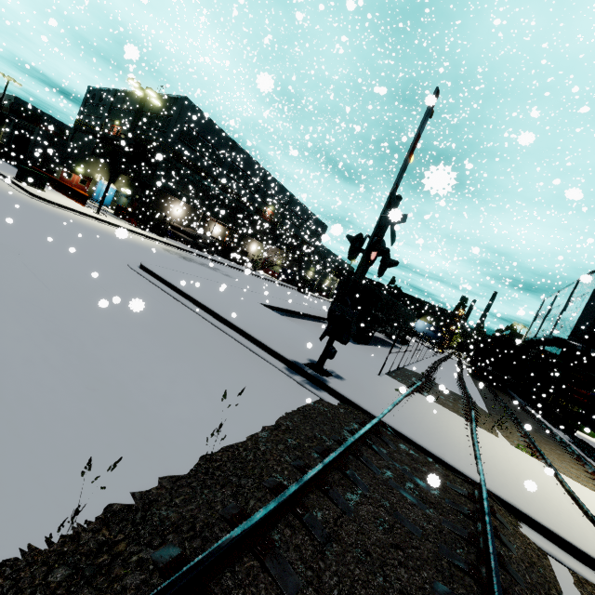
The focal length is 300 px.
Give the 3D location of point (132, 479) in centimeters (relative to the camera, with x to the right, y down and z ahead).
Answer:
(-158, 174, 285)

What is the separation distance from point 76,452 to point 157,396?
1.43m

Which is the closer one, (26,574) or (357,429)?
(26,574)

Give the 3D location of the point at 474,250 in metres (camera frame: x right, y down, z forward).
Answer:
(3.11, -0.82, 5.23)

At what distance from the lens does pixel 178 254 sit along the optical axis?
23203 millimetres

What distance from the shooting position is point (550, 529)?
5.12 metres

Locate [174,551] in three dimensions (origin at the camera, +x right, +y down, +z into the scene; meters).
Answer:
(-0.94, 1.94, 2.28)

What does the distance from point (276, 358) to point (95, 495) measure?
227 inches

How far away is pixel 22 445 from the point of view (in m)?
2.69

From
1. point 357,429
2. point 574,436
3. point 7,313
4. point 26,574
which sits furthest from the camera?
point 574,436

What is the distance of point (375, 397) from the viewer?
813cm

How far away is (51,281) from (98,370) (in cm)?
392

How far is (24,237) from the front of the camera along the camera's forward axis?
9.18 m

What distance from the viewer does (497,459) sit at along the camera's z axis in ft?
24.9

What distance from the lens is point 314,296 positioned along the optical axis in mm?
51938

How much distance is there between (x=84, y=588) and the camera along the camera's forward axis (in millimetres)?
1881

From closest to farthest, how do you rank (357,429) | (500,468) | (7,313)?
(7,313) → (357,429) → (500,468)

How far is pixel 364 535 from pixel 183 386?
3.27m

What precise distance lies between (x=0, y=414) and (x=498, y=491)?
7628 millimetres

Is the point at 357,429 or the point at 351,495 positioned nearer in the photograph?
the point at 351,495

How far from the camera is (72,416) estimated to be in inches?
129

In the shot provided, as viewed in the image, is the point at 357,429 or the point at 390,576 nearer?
the point at 390,576

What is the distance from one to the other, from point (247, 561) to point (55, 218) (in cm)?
1774
